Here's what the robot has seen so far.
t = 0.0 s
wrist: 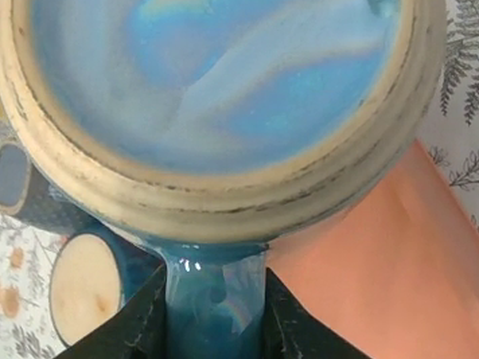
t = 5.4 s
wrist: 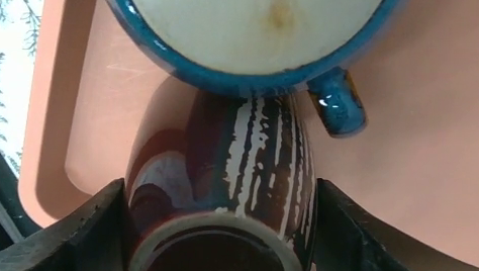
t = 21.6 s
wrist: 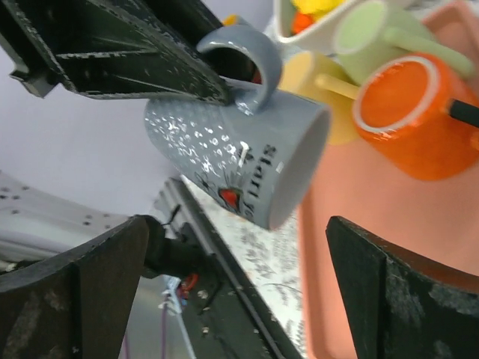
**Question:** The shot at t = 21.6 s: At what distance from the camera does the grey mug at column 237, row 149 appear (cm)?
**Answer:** 14.1 centimetres

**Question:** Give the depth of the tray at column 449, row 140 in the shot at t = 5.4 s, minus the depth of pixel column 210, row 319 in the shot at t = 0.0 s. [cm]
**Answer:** 7.2 centimetres

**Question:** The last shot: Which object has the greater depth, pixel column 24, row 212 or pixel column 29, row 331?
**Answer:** pixel column 24, row 212

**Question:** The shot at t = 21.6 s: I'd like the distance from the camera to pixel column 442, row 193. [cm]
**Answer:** 29.1 centimetres

